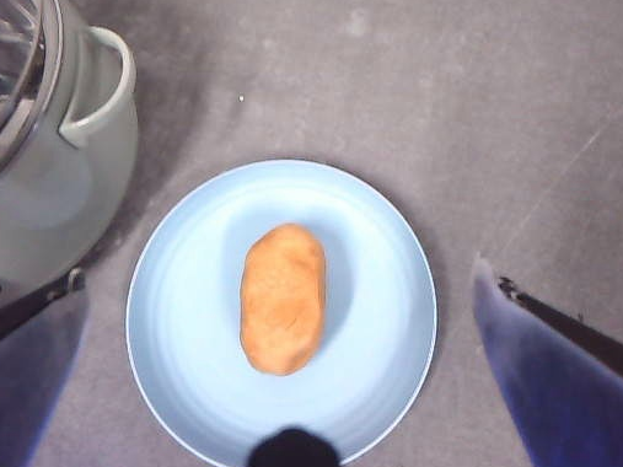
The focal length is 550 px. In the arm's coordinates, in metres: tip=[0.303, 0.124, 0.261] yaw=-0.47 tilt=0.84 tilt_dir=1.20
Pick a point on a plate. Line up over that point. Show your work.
Plate: at (358, 386)
Going straight down, the gripper lands at: (323, 394)
Error right in the image ≈ 0.022 m
Error up in the image ≈ 0.005 m
Image right, in the arm's axes = (cos(yaw), sin(yaw)) = (cos(-0.47), sin(-0.47)) = (0.892, -0.453)
Image up, in the arm's axes = (-sin(yaw), cos(yaw)) = (0.453, 0.892)
Move = error right × image right + error up × image up = 0.022 × (0.892, -0.453) + 0.005 × (0.453, 0.892) = (0.022, -0.006) m
Goal = tip + move = (0.303, 0.124) + (0.022, -0.006) = (0.325, 0.118) m
Distance to move = √(0.022² + (-0.006)²) = 0.023 m
Already lined up (within 0.02 m)? 0.023 ≥ 0.02, so no
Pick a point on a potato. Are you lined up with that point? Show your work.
Potato: at (282, 290)
Going straight down, the gripper lands at: (323, 394)
Error right in the image ≈ -0.021 m
Error up in the image ≈ 0.050 m
Image right, in the arm's axes = (cos(yaw), sin(yaw)) = (cos(-0.47), sin(-0.47)) = (0.892, -0.453)
Image up, in the arm's axes = (-sin(yaw), cos(yaw)) = (0.453, 0.892)
Move = error right × image right + error up × image up = -0.021 × (0.892, -0.453) + 0.050 × (0.453, 0.892) = (0.004, 0.054) m
Goal = tip + move = (0.303, 0.124) + (0.004, 0.054) = (0.307, 0.178) m
Distance to move = √(0.004² + 0.054²) = 0.054 m
Lined up (within 0.02 m)? 0.054 ≥ 0.02, so no
